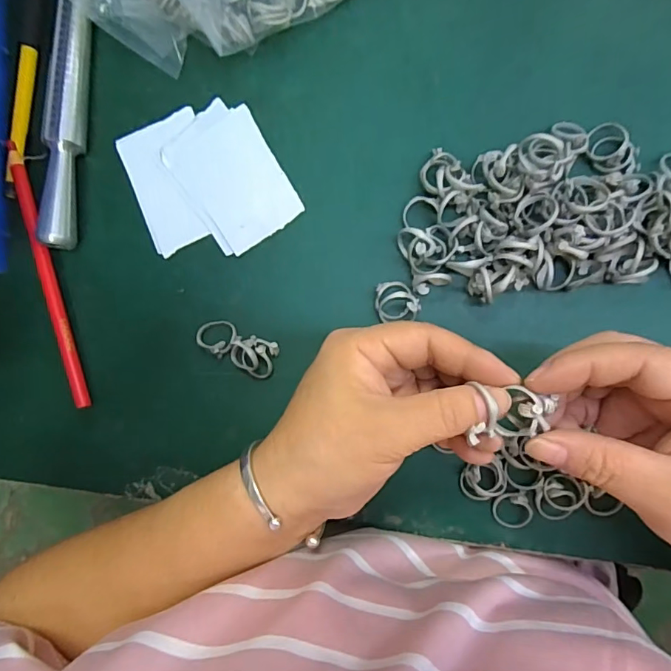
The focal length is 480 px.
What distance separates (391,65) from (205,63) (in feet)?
0.370

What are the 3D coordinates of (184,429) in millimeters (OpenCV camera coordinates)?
(-99, 63, 307)

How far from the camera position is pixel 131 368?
1.024 feet

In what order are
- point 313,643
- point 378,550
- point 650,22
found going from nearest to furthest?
point 313,643 < point 378,550 < point 650,22

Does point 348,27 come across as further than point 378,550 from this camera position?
Yes

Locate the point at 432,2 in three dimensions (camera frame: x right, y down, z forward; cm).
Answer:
(5.6, -18.9, 30.4)

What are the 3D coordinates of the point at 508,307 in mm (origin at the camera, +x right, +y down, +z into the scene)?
(102, -14, 292)

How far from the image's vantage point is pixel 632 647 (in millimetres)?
198

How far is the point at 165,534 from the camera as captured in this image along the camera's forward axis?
21.3 centimetres

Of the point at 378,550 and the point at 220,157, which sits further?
the point at 220,157

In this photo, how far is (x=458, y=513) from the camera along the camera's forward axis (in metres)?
0.288

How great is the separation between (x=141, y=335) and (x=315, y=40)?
0.687 feet

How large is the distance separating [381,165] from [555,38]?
117 mm

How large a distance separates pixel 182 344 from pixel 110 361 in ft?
0.167

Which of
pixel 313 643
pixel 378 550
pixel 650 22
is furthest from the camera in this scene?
pixel 650 22

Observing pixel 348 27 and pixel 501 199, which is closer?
pixel 501 199

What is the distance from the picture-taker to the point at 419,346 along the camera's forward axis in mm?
209

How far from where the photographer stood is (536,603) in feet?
0.746

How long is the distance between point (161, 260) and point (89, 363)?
8.4 cm

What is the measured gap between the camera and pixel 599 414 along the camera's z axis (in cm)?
23.0

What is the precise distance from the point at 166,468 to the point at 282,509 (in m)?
0.142

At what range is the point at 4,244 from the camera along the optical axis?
12.44 inches

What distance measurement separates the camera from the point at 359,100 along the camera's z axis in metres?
0.306
